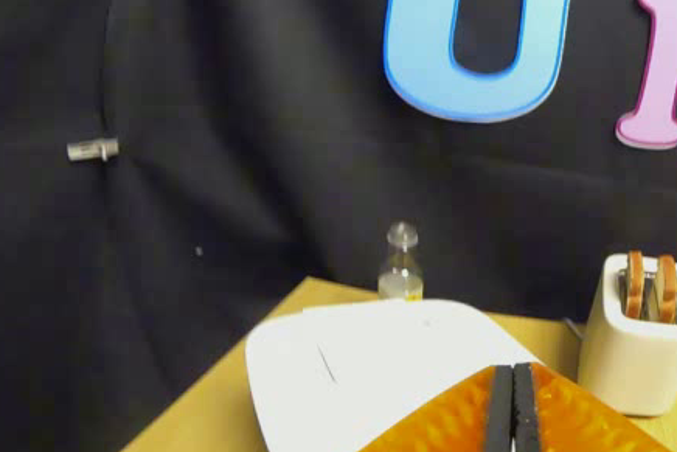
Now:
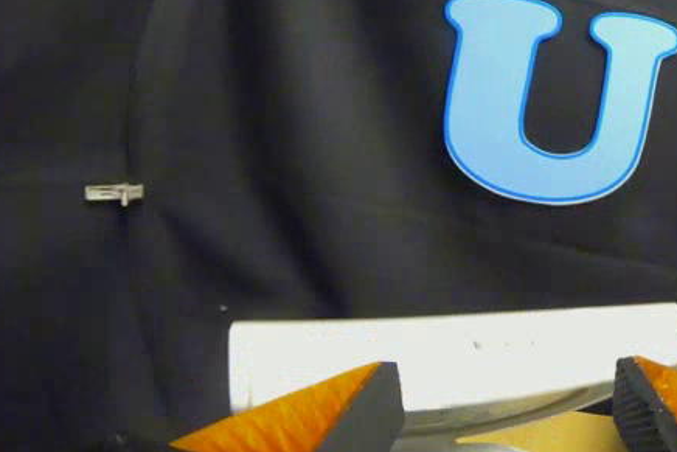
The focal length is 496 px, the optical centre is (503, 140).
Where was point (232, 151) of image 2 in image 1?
[198, 100]
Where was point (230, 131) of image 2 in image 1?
[195, 82]
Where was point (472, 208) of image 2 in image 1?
[414, 132]
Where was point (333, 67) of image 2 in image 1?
[283, 16]
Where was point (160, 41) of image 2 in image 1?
[126, 8]
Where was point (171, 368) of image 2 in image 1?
[158, 315]
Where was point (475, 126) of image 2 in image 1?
[411, 56]
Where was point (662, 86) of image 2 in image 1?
[574, 12]
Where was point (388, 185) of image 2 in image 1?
[339, 115]
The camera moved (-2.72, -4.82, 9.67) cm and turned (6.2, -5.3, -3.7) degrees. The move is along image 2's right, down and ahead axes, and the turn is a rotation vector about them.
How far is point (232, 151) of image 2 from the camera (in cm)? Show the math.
Same point in image 1: (198, 100)
Lens distortion: too large to triangulate
Estimated depth ≈ 69.9 cm
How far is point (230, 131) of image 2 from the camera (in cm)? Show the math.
Same point in image 1: (195, 82)
Lens distortion: too large to triangulate
Estimated depth ≈ 69.8 cm
